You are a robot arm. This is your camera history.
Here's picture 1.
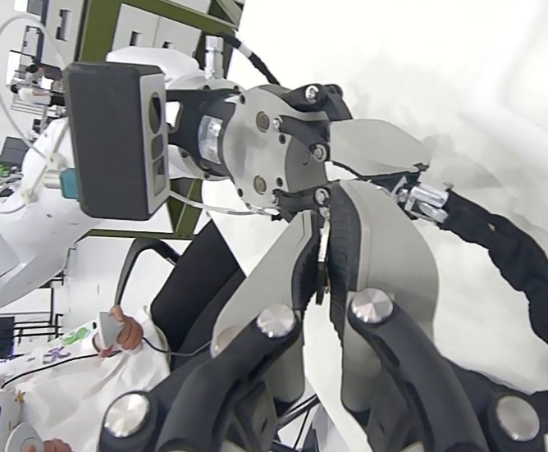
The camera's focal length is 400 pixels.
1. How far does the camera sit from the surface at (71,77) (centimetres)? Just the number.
16.7
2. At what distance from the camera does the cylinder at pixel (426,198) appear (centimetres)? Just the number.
18.4
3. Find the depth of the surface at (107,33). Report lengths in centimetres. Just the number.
82.5
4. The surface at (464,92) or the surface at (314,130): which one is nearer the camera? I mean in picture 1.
surface at (314,130)
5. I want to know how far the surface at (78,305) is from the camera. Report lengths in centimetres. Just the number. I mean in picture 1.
529.3
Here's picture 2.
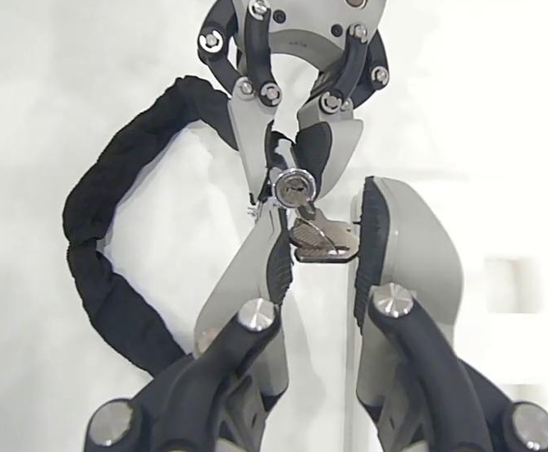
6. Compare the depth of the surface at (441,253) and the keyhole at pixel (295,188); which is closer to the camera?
surface at (441,253)
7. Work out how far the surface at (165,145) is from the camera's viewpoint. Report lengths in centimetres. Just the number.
30.7
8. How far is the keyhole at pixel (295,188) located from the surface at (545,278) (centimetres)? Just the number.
21.3
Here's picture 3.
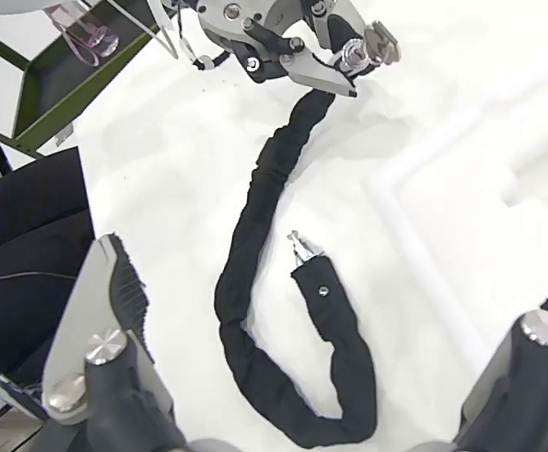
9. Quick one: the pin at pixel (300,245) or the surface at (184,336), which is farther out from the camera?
surface at (184,336)
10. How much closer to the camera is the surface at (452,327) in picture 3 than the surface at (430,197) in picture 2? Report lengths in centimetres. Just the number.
4.6
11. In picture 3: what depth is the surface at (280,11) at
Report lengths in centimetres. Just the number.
26.5
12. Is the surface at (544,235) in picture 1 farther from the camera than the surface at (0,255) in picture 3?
no
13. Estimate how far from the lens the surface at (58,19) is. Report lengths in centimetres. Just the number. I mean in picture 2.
33.7
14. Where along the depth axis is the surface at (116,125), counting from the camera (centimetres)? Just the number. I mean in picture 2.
31.6
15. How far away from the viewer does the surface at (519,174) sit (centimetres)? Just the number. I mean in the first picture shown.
21.8
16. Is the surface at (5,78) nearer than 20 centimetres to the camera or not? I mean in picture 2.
no
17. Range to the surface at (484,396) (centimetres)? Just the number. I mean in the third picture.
7.1
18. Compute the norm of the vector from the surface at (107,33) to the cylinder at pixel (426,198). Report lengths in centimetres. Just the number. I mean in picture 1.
84.8
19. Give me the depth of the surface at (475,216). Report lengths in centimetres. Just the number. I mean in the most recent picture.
22.8
